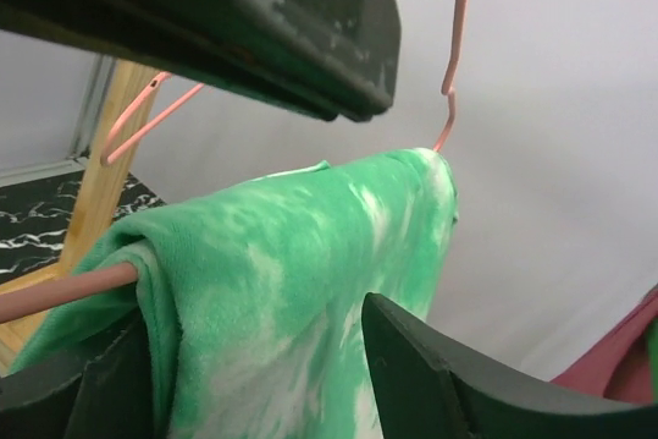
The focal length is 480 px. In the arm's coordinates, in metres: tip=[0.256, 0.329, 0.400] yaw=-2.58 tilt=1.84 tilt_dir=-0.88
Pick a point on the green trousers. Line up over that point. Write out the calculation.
Green trousers: at (280, 274)
Where the gripper would land: (266, 304)
Gap right in the picture ≈ -0.006 m, ignoring height (the point only appears right of the landing spot because of the viewpoint)
Gap up in the picture ≈ -0.011 m, ignoring height (the point only appears above the landing spot because of the viewpoint)
Picture right, in the arm's axes = (cos(yaw), sin(yaw)) = (cos(-2.58), sin(-2.58)) = (-0.846, -0.533)
Picture up, in the arm's axes = (-sin(yaw), cos(yaw)) = (0.533, -0.846)
Move = gap right × picture right + gap up × picture up = -0.006 × (-0.846, -0.533) + (-0.011) × (0.533, -0.846) = (-0.001, 0.013) m
New position = tip + move = (0.256, 0.329) + (-0.001, 0.013) = (0.255, 0.342) m
Distance to move = √((-0.001)² + 0.013²) = 0.013 m
Lined up already (within 0.02 m)? 0.013 < 0.02, so yes
